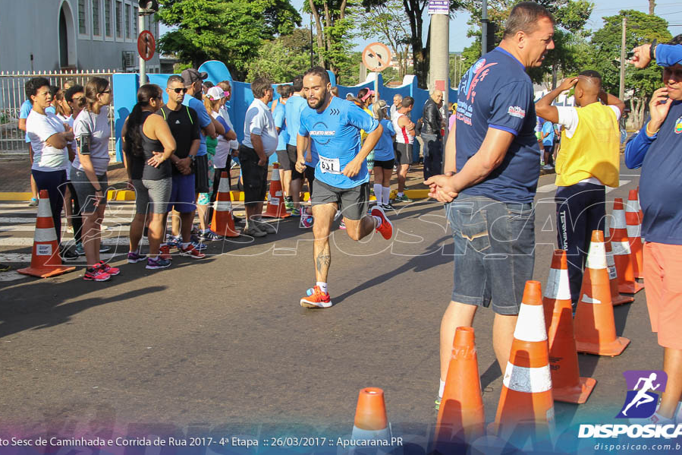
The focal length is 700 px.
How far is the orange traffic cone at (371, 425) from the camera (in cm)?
265.0
